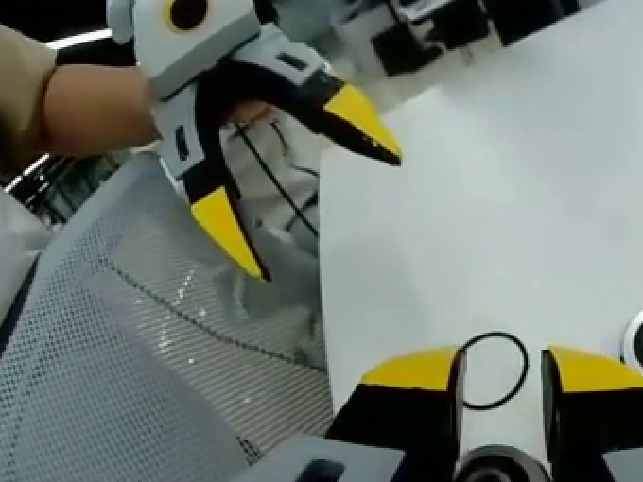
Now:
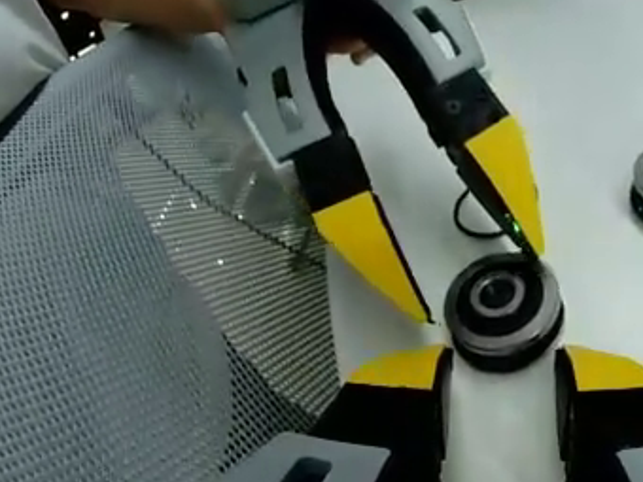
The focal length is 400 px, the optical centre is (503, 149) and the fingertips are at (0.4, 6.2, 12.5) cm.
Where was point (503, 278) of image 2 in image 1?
[493, 474]
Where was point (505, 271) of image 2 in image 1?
[495, 466]
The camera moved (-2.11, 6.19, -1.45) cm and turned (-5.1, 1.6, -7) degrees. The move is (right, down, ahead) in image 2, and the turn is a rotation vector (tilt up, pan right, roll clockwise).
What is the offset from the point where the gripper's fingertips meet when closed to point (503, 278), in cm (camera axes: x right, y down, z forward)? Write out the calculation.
Match in image 1: (493, 474)
Lens distortion: too large to triangulate
Estimated depth ≈ 13.5 cm
Right of the camera = (x - centre x) × depth / focal length = (503 - 503) × 13.5 / 400 = 0.0 cm
Down from the camera = (y - centre y) × depth / focal length = (278 - 149) × 13.5 / 400 = 4.4 cm
Offset = (right, down, depth) - fingertips = (0.0, 4.4, 13.5) - (0.4, 6.2, 12.5) = (-0.4, -1.8, 1.0) cm
Would the fingertips close on that exact spot? maybe
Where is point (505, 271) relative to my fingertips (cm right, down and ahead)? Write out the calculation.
Match in image 1: (495, 466)
Lens distortion: too large to triangulate
Estimated depth ≈ 13.8 cm
Right of the camera = (x - centre x) × depth / focal length = (505 - 503) × 13.8 / 400 = 0.1 cm
Down from the camera = (y - centre y) × depth / focal length = (271 - 149) × 13.8 / 400 = 4.2 cm
Offset = (right, down, depth) - fingertips = (0.1, 4.2, 13.8) - (0.4, 6.2, 12.5) = (-0.3, -2.0, 1.3) cm
Would the fingertips close on that exact spot? no
